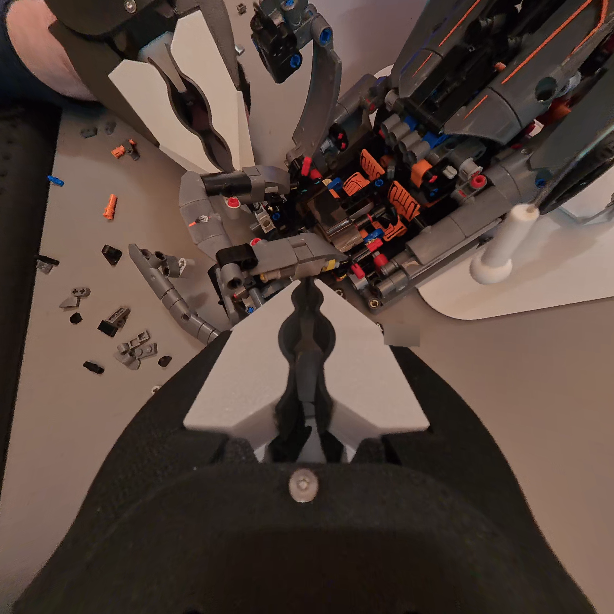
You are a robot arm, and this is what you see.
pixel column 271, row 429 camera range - 7 cm
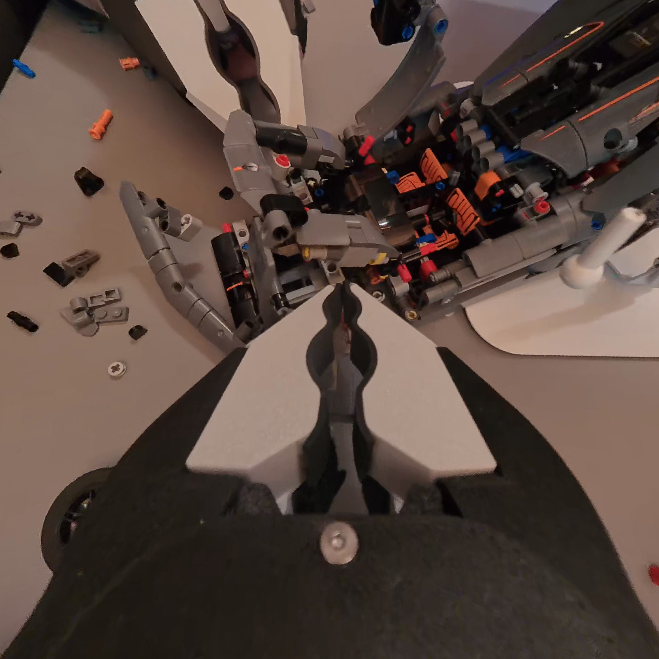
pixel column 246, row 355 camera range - 9 cm
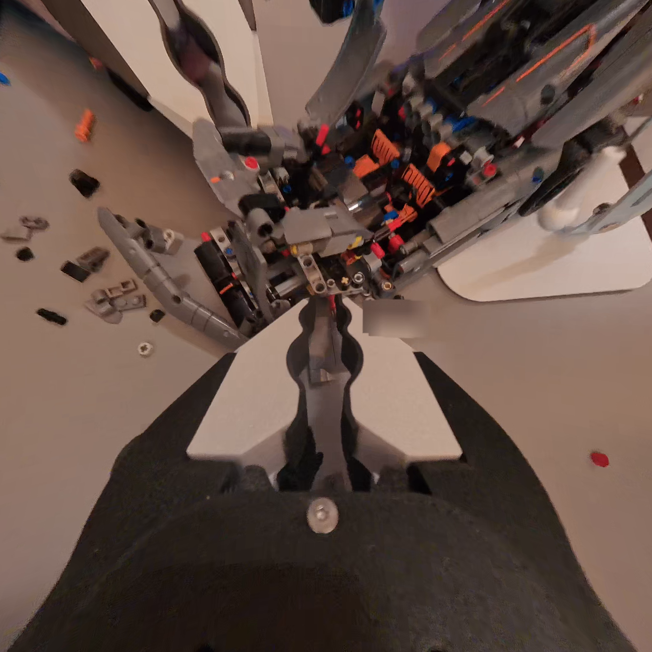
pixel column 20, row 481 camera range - 15 cm
